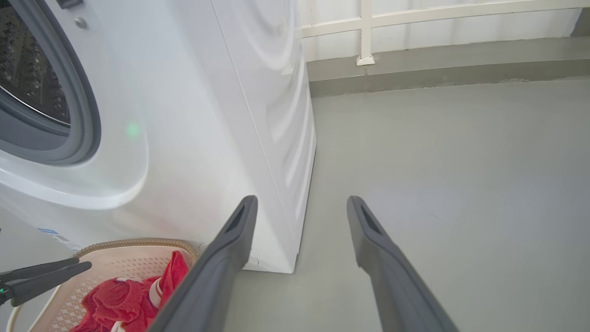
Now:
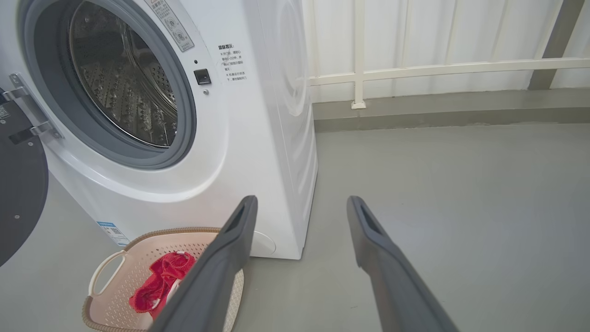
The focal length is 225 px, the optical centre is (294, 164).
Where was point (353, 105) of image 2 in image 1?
[359, 60]
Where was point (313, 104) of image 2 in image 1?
[308, 62]
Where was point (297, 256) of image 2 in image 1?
[288, 268]
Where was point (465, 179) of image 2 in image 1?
[506, 152]
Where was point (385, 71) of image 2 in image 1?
[398, 14]
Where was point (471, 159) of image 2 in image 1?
[509, 125]
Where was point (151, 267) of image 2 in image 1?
[85, 301]
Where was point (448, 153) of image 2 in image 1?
[479, 118]
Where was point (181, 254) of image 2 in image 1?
[123, 281]
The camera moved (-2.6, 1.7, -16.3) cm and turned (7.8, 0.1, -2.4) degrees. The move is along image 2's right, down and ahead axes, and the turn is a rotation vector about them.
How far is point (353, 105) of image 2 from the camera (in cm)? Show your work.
In image 1: (359, 60)
Lens distortion: small
With the camera's turn undone = (359, 60) rotated by (-7.8, -0.1, 2.4) degrees = (359, 98)
Shift in y = 98 - 105 = -7 px, too small to triangulate
Depth ~ 102.3 cm
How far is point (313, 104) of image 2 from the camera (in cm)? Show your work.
In image 1: (308, 62)
Lens distortion: small
With the camera's turn undone = (308, 62) rotated by (-7.8, -0.1, 2.4) degrees = (310, 98)
Shift in y = 98 - 104 = -6 px, too small to triangulate
Depth ~ 111.2 cm
